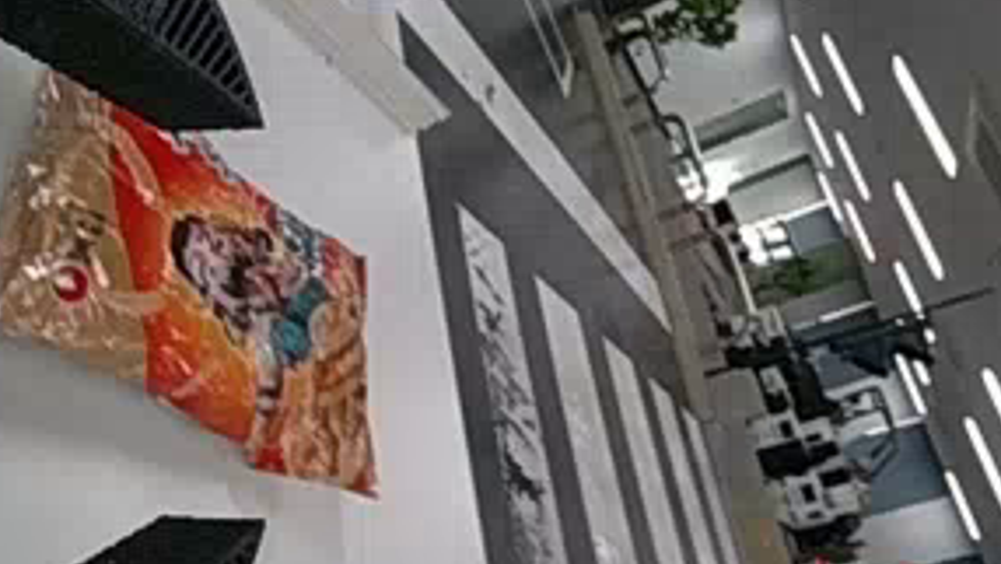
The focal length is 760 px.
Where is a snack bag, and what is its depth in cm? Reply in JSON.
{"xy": [152, 271], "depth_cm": 31.3}
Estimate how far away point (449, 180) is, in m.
3.010
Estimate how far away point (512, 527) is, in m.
2.430
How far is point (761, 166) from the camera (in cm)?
1237.8
